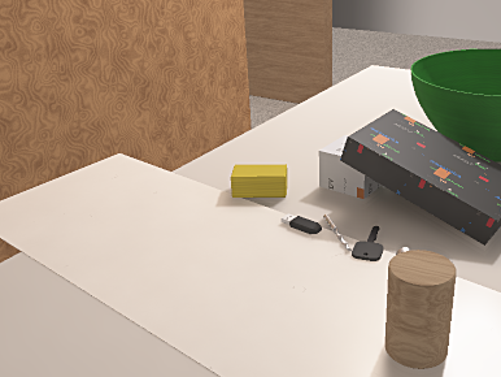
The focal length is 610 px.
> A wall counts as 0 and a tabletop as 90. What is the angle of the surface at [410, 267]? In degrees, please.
About 90 deg.
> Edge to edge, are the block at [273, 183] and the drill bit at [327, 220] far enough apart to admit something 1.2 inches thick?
Yes.
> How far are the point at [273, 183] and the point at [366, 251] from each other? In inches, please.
About 5.8 inches.
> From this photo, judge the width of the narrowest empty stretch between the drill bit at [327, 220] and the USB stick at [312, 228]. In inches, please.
About 0.4 inches.
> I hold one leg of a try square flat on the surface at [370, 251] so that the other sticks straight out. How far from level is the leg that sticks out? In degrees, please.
About 88 deg.
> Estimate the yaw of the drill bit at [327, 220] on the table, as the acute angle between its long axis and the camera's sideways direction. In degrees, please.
About 77 deg.
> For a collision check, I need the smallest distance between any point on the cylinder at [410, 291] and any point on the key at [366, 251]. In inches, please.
About 3.6 inches.
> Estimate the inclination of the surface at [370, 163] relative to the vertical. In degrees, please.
About 0 deg.
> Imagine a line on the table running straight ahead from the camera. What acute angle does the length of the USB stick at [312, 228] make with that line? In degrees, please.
About 46 deg.
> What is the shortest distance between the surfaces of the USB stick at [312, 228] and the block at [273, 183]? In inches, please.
About 1.8 inches.
